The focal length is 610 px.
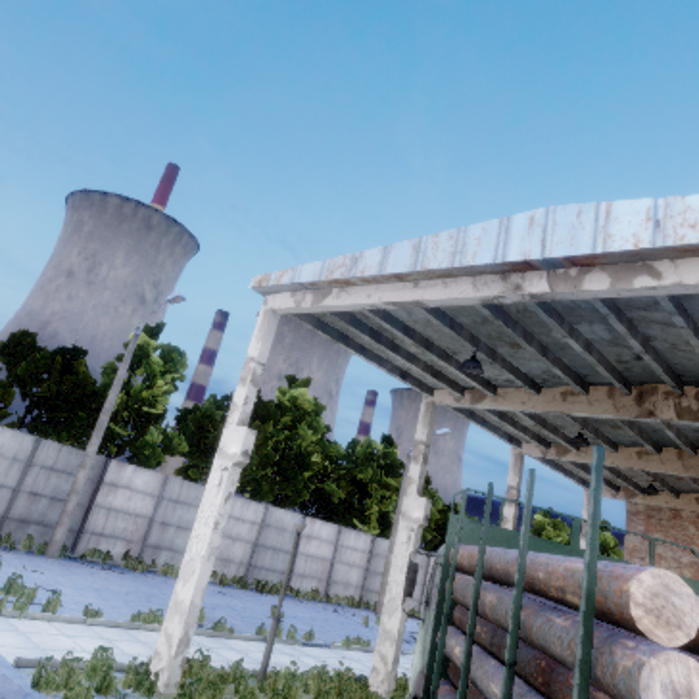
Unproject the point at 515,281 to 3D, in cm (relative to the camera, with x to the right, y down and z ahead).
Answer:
(274, -120, 1033)

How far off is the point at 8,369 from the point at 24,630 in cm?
1509

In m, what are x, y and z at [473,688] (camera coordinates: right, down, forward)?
(1.22, 3.34, 6.88)

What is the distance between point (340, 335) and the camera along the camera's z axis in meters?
16.0

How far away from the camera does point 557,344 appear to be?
14.2 m

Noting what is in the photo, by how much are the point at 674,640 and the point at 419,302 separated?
8617mm

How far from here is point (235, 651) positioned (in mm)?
17021

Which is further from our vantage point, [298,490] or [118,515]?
[298,490]

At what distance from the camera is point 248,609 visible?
24453 millimetres

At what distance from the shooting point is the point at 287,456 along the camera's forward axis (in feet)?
118

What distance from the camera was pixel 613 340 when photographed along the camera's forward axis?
13.5 meters

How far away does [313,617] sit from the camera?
27559mm

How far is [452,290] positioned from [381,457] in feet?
109

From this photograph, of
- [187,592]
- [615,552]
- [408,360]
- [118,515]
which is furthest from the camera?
[615,552]

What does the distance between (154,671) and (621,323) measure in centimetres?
1094

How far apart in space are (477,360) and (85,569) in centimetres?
1644

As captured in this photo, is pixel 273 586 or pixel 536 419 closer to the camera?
pixel 536 419

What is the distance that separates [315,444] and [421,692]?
29105 mm

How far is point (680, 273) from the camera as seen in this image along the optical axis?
8726 mm

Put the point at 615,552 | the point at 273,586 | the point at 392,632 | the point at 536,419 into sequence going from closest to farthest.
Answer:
the point at 392,632 < the point at 536,419 < the point at 273,586 < the point at 615,552

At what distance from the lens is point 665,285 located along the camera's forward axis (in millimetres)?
8802

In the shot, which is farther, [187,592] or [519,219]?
[187,592]

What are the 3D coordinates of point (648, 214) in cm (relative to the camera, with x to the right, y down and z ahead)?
(426, -199, 886)
